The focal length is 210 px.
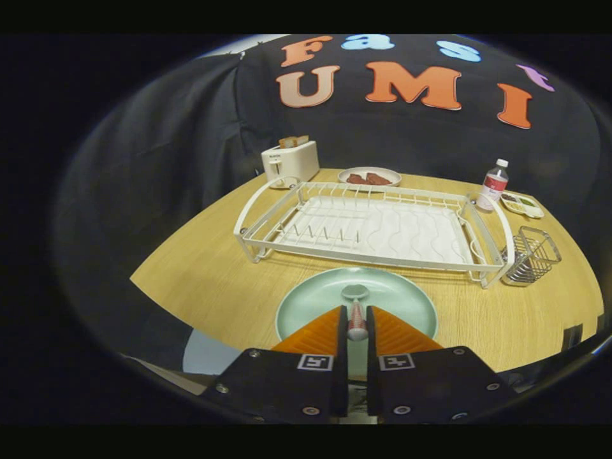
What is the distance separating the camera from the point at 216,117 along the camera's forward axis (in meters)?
0.764

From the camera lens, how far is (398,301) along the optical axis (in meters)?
0.257

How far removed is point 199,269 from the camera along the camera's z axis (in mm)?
413

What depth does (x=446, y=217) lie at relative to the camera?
1.360 feet

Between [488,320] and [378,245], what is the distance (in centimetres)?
26.4

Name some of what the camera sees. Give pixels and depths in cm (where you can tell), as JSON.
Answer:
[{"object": "white toaster", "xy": [289, 162], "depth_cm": 57.3}, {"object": "white dish rack", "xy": [370, 225], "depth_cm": 43.9}, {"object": "red label", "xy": [493, 185], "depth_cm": 34.6}, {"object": "wire basket", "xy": [533, 255]}, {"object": "pale green plate", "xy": [319, 299], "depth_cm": 28.7}, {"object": "spoon", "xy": [355, 295]}]

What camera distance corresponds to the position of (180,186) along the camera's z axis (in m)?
0.840

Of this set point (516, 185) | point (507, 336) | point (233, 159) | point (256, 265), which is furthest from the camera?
point (233, 159)

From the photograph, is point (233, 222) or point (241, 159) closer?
point (233, 222)

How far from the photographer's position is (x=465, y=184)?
1.870ft

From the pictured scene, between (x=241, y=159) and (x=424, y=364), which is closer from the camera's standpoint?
(x=424, y=364)

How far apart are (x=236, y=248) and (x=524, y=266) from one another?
56.9cm

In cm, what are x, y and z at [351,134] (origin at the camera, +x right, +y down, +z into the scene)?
(16.4, -44.2, 75.2)

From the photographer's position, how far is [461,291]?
26.2cm

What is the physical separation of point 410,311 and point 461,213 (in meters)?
0.316

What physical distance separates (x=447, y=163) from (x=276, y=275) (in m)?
0.755

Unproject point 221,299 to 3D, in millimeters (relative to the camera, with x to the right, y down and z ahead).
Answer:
(-160, 140, 342)

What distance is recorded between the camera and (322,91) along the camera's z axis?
667 millimetres
